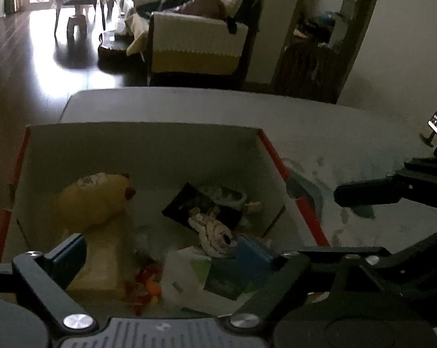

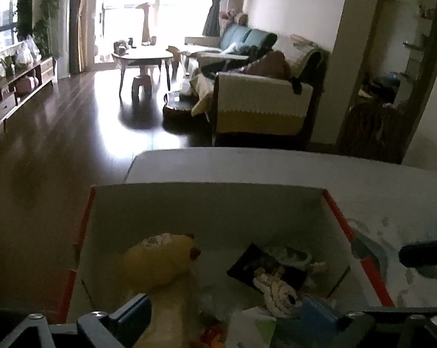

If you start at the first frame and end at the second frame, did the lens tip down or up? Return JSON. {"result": "up"}
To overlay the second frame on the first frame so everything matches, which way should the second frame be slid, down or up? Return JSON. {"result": "up"}
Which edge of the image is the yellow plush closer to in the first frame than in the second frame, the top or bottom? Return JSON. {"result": "top"}
